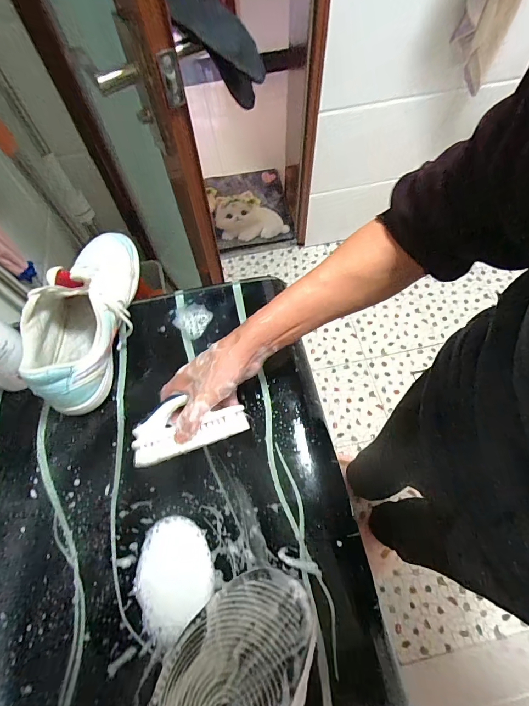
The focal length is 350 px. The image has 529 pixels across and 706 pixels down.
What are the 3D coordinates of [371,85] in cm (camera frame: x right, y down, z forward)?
(31.3, -77.9, 102.4)

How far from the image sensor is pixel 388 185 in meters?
1.324

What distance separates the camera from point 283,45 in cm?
198.2

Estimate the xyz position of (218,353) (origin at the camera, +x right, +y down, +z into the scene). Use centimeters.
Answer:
(-4.9, 0.0, 37.7)

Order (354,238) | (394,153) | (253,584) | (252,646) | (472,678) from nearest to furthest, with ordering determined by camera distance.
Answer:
(252,646) → (253,584) → (354,238) → (472,678) → (394,153)

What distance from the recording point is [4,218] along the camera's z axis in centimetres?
68.0

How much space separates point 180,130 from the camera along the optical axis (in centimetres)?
45.8

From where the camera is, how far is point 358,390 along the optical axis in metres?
1.304

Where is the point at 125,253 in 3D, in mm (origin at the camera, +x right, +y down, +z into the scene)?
(-213, -152, 539)

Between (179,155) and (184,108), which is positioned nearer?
(184,108)

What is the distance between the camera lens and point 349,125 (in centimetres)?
112.3

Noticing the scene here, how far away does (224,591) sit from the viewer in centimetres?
32.5

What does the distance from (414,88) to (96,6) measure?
86.4cm

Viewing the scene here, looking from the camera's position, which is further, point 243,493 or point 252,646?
point 243,493

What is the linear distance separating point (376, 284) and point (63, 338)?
0.427 metres

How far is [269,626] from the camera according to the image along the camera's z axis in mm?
293

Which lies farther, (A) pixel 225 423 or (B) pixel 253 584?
(A) pixel 225 423

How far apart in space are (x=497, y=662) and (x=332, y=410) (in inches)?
30.42

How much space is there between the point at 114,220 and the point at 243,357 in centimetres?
99.8

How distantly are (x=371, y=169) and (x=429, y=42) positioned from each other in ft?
1.337

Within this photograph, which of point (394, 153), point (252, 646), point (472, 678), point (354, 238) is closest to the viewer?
point (252, 646)

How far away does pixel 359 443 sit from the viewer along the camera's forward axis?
1222 millimetres

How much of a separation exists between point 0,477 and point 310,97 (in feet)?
4.034
